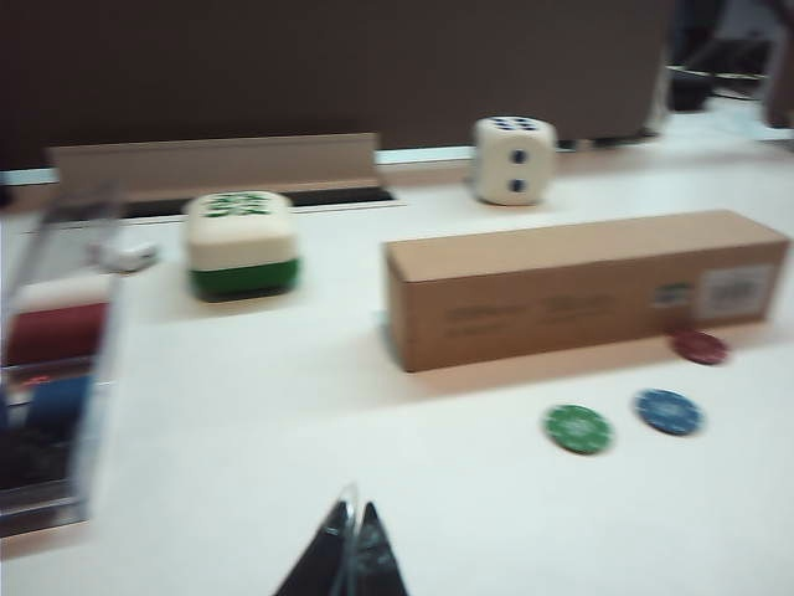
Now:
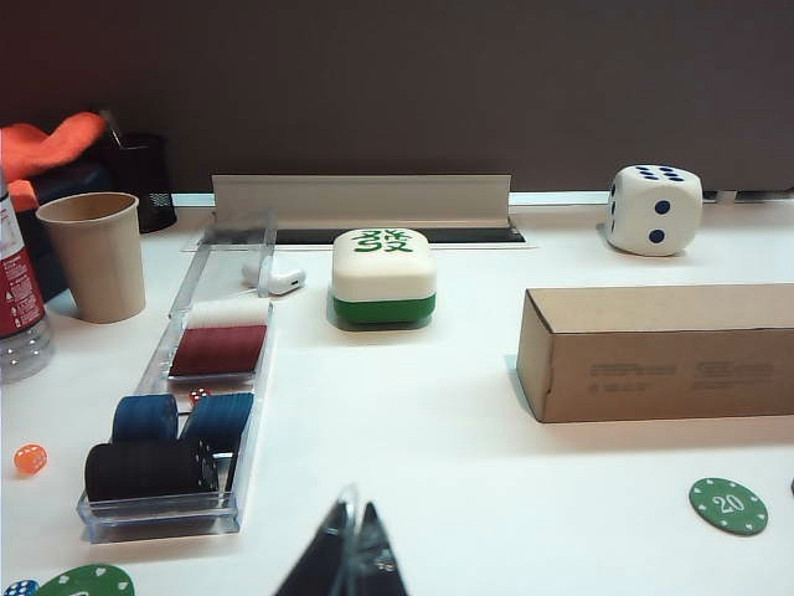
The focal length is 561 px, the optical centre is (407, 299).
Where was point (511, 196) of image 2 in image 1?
[379, 155]
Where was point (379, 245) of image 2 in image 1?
[231, 209]
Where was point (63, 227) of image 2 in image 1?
out of view
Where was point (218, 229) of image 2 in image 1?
[59, 206]
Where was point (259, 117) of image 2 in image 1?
[95, 78]
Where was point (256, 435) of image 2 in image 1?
[102, 418]
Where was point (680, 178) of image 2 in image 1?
[533, 127]
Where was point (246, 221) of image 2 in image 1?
[89, 196]
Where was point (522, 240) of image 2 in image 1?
[391, 198]
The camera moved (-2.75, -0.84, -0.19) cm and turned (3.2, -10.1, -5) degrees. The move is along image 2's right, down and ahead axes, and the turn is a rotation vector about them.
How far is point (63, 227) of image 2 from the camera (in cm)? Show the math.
Match in image 1: out of view, so can't triangulate
Estimated depth ≈ 43.2 cm
